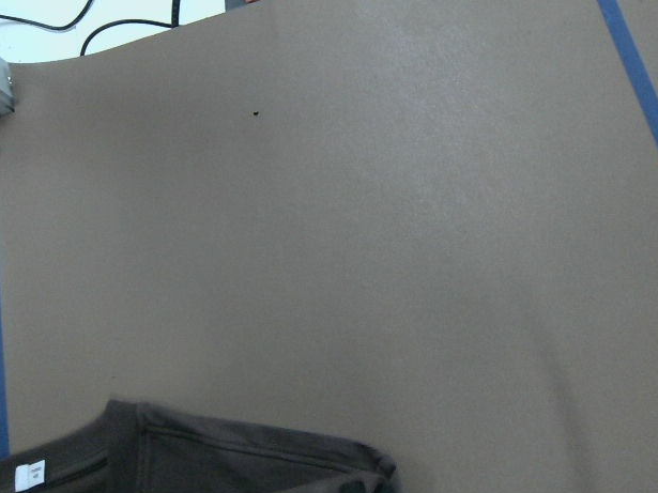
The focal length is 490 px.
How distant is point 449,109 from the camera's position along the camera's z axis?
288mm

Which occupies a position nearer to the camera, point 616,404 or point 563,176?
point 616,404

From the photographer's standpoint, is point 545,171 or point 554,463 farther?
point 545,171

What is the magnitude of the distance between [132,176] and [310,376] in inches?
6.53

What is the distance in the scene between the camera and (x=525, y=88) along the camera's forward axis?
0.933 feet

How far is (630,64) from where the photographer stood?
0.278 m

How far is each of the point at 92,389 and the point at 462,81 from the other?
278 mm

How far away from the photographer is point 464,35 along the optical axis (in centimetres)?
29.7

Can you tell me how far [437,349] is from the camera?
0.259 metres

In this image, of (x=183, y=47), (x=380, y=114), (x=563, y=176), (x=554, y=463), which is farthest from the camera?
(x=183, y=47)

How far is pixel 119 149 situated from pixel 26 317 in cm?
11.7

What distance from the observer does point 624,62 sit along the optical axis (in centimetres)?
27.9

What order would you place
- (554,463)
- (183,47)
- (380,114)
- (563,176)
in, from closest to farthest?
(554,463) → (563,176) → (380,114) → (183,47)

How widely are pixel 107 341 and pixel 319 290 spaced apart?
12.7 centimetres

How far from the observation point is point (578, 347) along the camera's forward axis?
0.249 m

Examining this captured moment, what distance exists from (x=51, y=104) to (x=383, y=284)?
25.1 cm

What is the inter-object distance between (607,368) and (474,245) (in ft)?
0.288

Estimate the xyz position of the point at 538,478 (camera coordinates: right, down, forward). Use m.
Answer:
(0.101, 0.112, 0.239)

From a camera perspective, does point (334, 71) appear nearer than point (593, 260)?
No

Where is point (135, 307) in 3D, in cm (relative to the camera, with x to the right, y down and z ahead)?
(-11.3, 3.6, 28.9)

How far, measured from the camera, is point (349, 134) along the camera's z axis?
294 millimetres

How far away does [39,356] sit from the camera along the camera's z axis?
290mm

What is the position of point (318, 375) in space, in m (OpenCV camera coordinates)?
(-0.006, 0.069, 0.265)
